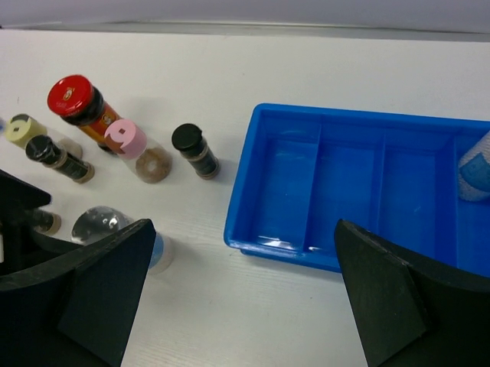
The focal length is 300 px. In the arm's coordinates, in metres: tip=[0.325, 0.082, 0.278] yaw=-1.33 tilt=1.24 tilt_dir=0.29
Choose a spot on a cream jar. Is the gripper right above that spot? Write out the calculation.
Cream jar: pixel (23, 128)
Spot straight below the gripper: (279, 274)
Gap right in the image ≈ -0.359 m
Gap up in the image ≈ 0.203 m
Image right, in the arm's axes = (cos(yaw), sin(yaw)) = (cos(-1.33), sin(-1.33)) = (0.238, -0.971)
Image up, in the arm's axes = (-sin(yaw), cos(yaw)) = (0.971, 0.238)
Move = gap right * image right + gap up * image up = -0.359 * (0.238, -0.971) + 0.203 * (0.971, 0.238) = (0.112, 0.397) m
Goal = tip + move = (0.325, 0.082) + (0.112, 0.397) = (0.437, 0.479) m
Distance to move = sqrt(0.112^2 + 0.397^2) = 0.412 m
Lined up (within 0.02 m)? 0.412 >= 0.02, so no
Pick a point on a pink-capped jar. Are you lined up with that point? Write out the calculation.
Pink-capped jar: pixel (125, 136)
Spot straight below the gripper: (279, 274)
Gap right in the image ≈ -0.190 m
Gap up in the image ≈ 0.171 m
Image right, in the arm's axes = (cos(yaw), sin(yaw)) = (cos(-1.33), sin(-1.33)) = (0.238, -0.971)
Image up, in the arm's axes = (-sin(yaw), cos(yaw)) = (0.971, 0.238)
Move = gap right * image right + gap up * image up = -0.190 * (0.238, -0.971) + 0.171 * (0.971, 0.238) = (0.121, 0.225) m
Goal = tip + move = (0.325, 0.082) + (0.121, 0.225) = (0.446, 0.307) m
Distance to move = sqrt(0.121^2 + 0.225^2) = 0.255 m
Lined up (within 0.02 m)? 0.255 >= 0.02, so no
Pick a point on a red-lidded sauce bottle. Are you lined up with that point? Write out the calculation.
Red-lidded sauce bottle: pixel (74, 98)
Spot straight below the gripper: (279, 274)
Gap right in the image ≈ -0.257 m
Gap up in the image ≈ 0.223 m
Image right, in the arm's axes = (cos(yaw), sin(yaw)) = (cos(-1.33), sin(-1.33)) = (0.238, -0.971)
Image up, in the arm's axes = (-sin(yaw), cos(yaw)) = (0.971, 0.238)
Move = gap right * image right + gap up * image up = -0.257 * (0.238, -0.971) + 0.223 * (0.971, 0.238) = (0.155, 0.303) m
Goal = tip + move = (0.325, 0.082) + (0.155, 0.303) = (0.480, 0.385) m
Distance to move = sqrt(0.155^2 + 0.303^2) = 0.340 m
Lined up (within 0.02 m)? 0.340 >= 0.02, so no
